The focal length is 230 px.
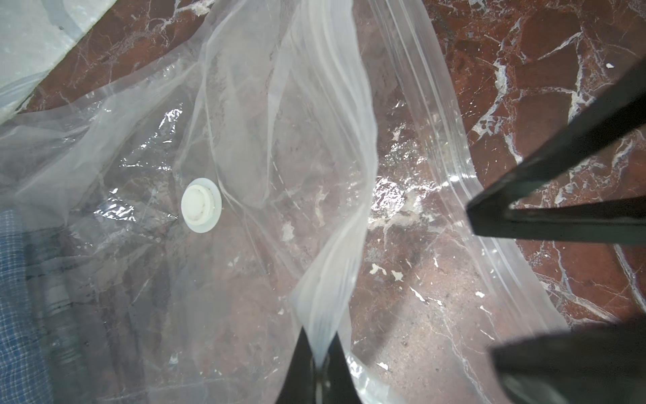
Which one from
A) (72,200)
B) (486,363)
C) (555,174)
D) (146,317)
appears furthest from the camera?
(72,200)

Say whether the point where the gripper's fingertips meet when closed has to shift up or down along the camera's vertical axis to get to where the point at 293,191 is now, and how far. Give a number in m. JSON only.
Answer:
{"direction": "up", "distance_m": 0.059}

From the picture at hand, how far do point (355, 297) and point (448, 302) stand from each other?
9.2 centimetres

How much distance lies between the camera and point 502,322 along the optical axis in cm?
21.8

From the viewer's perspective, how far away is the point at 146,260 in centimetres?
24.9

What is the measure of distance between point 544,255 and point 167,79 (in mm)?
455

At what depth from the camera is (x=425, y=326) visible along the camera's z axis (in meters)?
0.22

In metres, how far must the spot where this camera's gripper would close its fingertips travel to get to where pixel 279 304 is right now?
0.15

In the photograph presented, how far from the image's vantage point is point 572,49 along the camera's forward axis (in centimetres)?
25.0

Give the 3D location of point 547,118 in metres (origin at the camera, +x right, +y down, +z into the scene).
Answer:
(0.244, -0.083, 0.243)

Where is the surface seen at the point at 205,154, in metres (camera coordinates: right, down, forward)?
(-0.133, -0.049, 0.257)

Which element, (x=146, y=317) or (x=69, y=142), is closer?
(x=146, y=317)

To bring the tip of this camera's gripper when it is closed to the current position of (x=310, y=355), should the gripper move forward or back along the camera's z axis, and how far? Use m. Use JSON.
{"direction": "back", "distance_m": 0.023}

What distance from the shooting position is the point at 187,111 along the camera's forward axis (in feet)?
0.87

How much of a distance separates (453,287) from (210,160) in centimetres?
28.8

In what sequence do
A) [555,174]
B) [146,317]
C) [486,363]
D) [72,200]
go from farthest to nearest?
[72,200]
[146,317]
[486,363]
[555,174]

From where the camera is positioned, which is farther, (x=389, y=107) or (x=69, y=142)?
(x=69, y=142)

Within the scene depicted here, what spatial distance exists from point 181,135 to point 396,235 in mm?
264

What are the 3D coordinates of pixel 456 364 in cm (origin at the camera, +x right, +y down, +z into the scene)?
(12.9, 14.8, 21.6)

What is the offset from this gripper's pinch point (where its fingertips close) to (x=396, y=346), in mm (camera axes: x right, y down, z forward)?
(73, 84, 126)

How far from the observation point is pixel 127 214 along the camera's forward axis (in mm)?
254

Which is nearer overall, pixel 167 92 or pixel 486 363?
pixel 486 363

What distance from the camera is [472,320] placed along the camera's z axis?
0.22m

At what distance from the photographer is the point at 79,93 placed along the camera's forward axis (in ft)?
0.94

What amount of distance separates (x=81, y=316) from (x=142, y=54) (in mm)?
299

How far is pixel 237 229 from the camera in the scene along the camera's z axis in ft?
0.81

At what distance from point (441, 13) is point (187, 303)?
0.42 m
